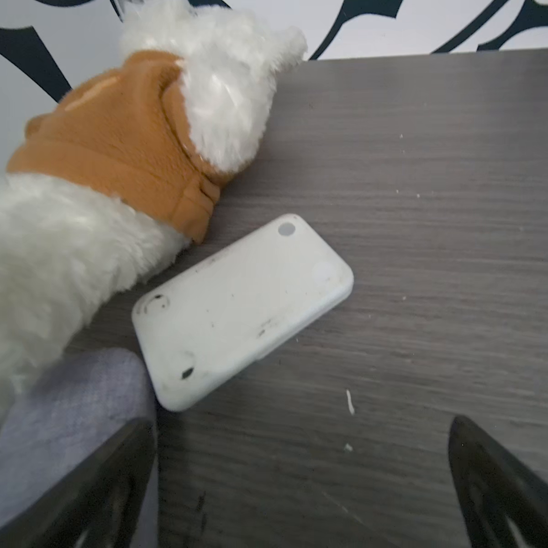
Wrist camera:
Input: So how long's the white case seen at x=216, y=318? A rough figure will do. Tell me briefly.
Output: 0.11 m.
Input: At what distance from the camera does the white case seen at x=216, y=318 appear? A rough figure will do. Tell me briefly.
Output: Estimated at 0.15 m.
